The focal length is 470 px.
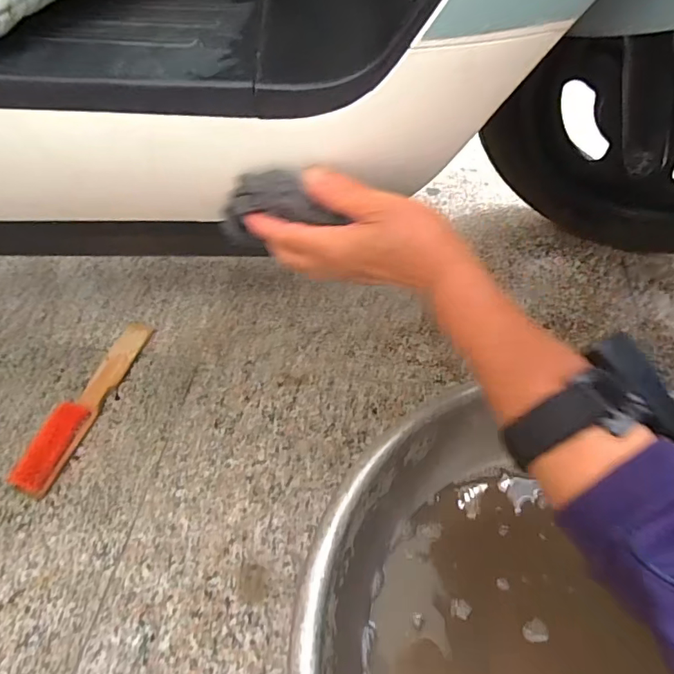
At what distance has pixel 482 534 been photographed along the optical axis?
392mm

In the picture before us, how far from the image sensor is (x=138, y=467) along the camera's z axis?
474mm

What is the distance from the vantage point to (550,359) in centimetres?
25.7

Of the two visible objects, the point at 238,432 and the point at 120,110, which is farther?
the point at 238,432

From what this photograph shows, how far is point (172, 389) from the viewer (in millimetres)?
527

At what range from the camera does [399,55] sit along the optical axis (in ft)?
0.84

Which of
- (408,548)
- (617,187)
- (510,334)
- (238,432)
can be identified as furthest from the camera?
(617,187)

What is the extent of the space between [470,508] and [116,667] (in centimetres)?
31.3

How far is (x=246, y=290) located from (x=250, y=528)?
0.980 feet

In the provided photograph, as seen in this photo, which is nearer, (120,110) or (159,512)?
(120,110)

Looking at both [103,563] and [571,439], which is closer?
[571,439]

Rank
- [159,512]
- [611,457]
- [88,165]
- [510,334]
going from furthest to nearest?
[159,512]
[88,165]
[510,334]
[611,457]

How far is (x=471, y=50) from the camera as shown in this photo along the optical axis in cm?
25.8

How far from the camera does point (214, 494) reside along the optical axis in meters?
0.45

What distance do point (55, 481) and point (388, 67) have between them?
1.548ft

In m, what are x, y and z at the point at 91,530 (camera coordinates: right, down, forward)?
(-0.229, 0.180, 0.437)

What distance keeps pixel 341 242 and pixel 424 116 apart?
0.09 meters

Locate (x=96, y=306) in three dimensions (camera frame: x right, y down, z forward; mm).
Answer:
(-310, -39, 608)

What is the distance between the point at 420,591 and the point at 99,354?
1.437 ft

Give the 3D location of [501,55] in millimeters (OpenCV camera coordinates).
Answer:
(92, -158, 265)

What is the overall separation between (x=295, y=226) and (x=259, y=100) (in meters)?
0.08

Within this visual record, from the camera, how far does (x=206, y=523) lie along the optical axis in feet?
1.44

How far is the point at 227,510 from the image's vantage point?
0.44 metres
